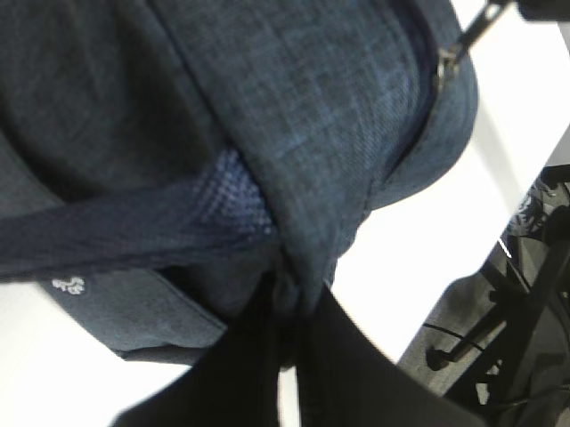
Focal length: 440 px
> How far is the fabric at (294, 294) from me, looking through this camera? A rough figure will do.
About 10 cm.
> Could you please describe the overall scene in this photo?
A piece of dark blue fabric, which looks like a garment, lies bunched and folded on a white surface. Dark, blurry gripper parts reach in from the edges of the view. At the right, past the edge of the white surface, there are dark objects and cables.
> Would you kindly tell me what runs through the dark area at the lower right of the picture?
Thin dark cables run through that area.
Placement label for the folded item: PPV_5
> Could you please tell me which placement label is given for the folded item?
The placement label for the folded item is PPV_5.
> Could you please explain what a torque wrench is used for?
A torque wrench is used to tighten a bolt or nut to a specific torque.
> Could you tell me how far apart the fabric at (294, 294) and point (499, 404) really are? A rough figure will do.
Best guess: 51 cm.
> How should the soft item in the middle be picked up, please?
Pinch a fold gently and lift slowly.
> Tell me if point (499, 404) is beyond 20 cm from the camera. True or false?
True.
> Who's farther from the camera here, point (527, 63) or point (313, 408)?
point (527, 63)
